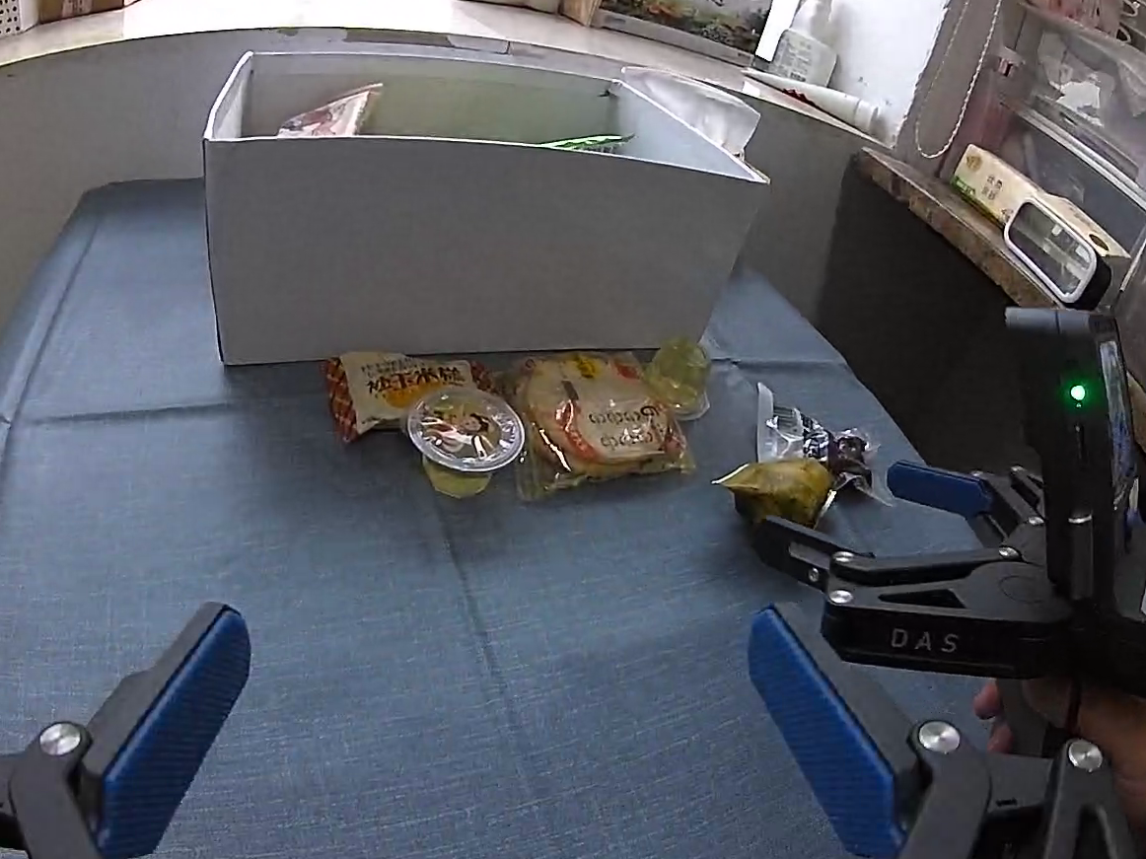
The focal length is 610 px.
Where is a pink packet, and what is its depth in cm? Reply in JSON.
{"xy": [331, 113], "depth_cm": 33.8}
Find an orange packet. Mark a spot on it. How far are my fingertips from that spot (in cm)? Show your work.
Where the fingertips would meet: at (503, 590), depth ≈ 13.1 cm
Orange packet: at (380, 392), depth ≈ 26.6 cm
Ahead = object depth - fingertip depth = 26.6 - 13.1 = 13.5 cm
Right of the fingertips ≈ -5.5 cm
Down from the fingertips ≈ -5.3 cm
Total distance = √(ahead² + right² + down²) = √(13.5² + (-5.5)² + (-5.3)²) = 15.5 cm
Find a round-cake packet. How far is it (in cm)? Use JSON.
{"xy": [602, 429], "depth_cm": 28.0}
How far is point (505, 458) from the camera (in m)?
0.240
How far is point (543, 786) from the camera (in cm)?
17.8
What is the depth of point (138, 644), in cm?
18.0
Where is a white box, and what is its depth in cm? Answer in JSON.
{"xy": [473, 242], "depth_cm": 27.6}
